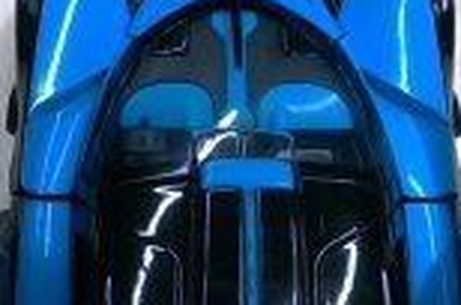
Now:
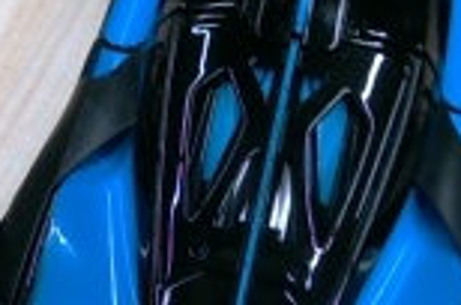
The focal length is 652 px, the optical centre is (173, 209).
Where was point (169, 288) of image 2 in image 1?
out of view
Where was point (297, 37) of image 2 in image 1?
moved
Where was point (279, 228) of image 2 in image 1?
out of view
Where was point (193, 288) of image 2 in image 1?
out of view
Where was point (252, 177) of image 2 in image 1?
out of view
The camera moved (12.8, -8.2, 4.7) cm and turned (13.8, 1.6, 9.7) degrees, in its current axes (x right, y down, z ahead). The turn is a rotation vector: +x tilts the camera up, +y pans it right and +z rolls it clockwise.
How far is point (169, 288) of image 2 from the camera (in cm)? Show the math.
In image 1: out of view, so can't triangulate
Estimated depth: about 7.3 cm
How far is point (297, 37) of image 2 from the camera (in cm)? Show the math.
In image 1: it moved, so can't triangulate
Estimated depth: about 8.2 cm
